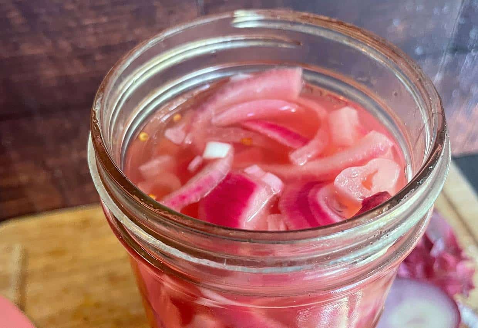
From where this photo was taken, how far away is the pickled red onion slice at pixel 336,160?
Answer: 15.8 cm
